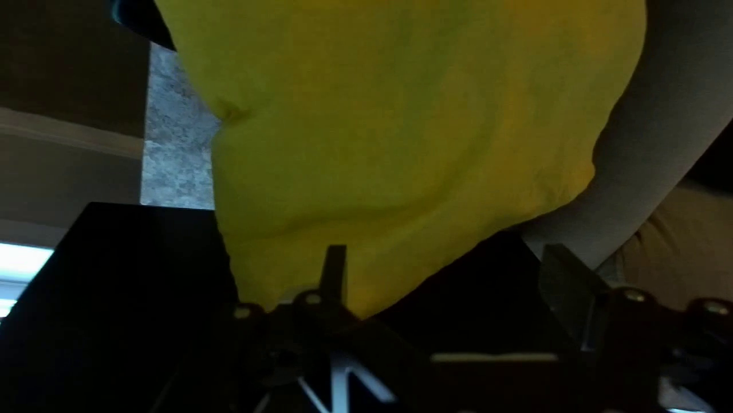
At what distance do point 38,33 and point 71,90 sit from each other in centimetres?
14.3

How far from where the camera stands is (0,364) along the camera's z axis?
0.354 meters

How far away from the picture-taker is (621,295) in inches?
4.76

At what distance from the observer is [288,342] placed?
11.3 cm

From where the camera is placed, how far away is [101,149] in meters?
1.096

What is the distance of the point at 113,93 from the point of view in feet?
3.649

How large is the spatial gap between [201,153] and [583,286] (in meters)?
0.627

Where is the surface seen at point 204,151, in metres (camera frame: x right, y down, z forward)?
(-0.256, -0.089, 0.654)

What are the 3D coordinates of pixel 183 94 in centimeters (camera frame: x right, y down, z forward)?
(-26.4, -16.3, 59.9)

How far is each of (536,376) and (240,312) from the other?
0.073 meters

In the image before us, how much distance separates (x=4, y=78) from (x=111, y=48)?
27.4 centimetres

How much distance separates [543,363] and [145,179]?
699 millimetres

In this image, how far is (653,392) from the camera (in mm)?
75

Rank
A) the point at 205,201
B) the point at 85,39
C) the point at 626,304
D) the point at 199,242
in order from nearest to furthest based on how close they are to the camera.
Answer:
the point at 626,304, the point at 199,242, the point at 205,201, the point at 85,39

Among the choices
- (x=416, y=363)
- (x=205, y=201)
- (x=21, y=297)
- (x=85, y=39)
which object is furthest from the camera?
(x=85, y=39)

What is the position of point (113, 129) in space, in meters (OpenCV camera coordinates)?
(-0.706, -0.221, 1.164)

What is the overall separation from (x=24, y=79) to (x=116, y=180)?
0.320 meters

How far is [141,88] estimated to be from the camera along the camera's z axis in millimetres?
1119

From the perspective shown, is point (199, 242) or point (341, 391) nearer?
point (341, 391)

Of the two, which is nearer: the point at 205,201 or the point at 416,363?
the point at 416,363

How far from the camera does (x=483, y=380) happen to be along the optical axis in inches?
3.44

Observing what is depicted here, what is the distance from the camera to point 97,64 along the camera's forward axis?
3.502 feet

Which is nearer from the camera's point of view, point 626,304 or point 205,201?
point 626,304
